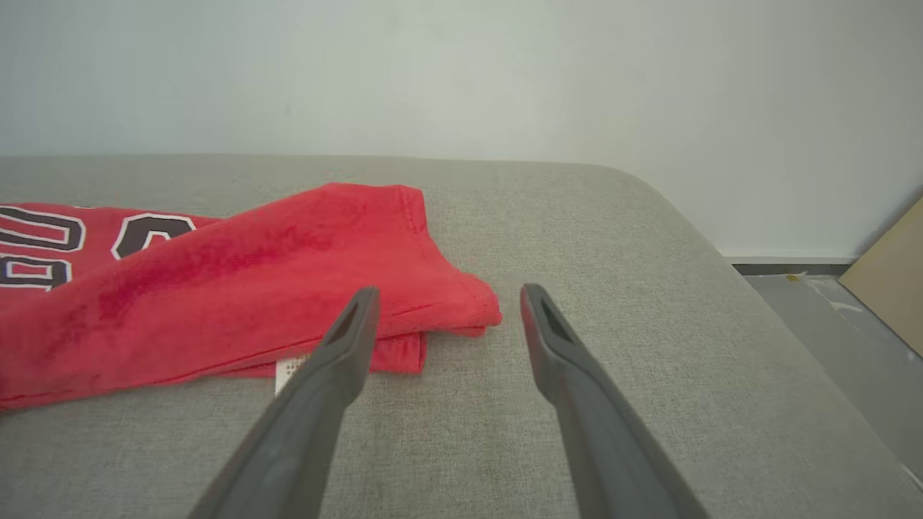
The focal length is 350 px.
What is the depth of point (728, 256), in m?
0.811
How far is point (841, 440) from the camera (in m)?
0.213
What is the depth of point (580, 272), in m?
0.285
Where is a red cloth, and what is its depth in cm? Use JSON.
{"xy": [213, 305], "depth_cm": 18.5}
